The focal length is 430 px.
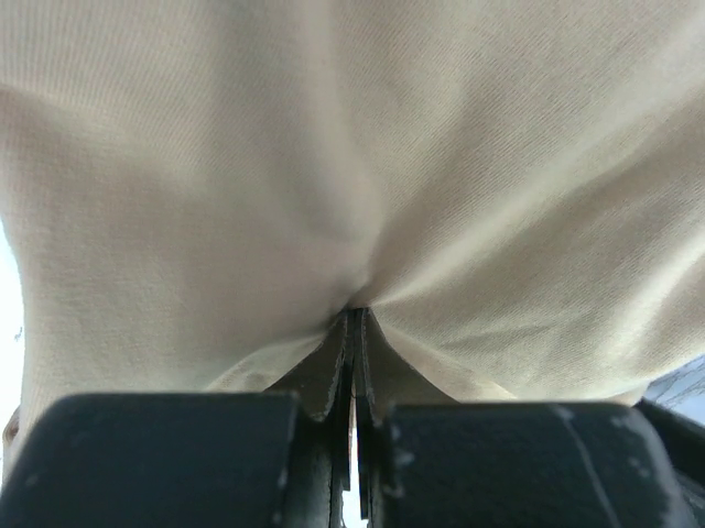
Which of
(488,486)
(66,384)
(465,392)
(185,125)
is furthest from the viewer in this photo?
(465,392)

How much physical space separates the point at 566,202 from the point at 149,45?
0.14 m

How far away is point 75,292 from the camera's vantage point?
0.13 m

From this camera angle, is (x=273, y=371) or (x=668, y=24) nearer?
(x=668, y=24)

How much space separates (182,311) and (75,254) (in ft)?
0.12

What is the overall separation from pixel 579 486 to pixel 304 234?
0.12 m

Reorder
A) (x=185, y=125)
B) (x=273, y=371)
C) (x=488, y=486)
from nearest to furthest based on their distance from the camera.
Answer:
(x=488, y=486) < (x=185, y=125) < (x=273, y=371)

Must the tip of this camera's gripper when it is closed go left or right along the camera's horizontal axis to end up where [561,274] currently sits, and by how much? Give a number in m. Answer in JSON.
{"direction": "right", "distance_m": 0.079}

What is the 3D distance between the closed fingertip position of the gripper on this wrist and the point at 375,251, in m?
0.03

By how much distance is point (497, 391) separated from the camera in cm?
19.2

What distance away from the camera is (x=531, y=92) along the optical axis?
0.410ft

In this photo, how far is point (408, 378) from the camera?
9.0 centimetres

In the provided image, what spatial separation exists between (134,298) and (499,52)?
0.13 metres

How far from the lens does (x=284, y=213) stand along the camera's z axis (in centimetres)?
13.4

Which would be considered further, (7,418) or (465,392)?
(465,392)

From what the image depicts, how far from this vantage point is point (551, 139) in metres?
0.13

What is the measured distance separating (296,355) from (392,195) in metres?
0.07

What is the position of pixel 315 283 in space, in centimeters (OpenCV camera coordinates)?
(-1.5, 0.6, 14.7)

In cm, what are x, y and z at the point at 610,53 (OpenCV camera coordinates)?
(7.2, -6.0, 12.1)

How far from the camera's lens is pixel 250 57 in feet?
0.35

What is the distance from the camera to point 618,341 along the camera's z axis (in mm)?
184

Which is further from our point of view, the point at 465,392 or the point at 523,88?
the point at 465,392

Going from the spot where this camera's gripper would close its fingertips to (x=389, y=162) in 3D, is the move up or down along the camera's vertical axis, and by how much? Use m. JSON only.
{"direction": "up", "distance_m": 0.050}

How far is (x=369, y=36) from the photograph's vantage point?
11.0cm

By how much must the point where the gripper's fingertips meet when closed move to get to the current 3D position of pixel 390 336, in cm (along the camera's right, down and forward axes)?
(1.4, 0.8, 1.6)

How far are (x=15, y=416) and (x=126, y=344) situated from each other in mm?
50

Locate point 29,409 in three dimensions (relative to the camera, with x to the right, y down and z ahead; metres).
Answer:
(-0.107, 0.047, 0.139)
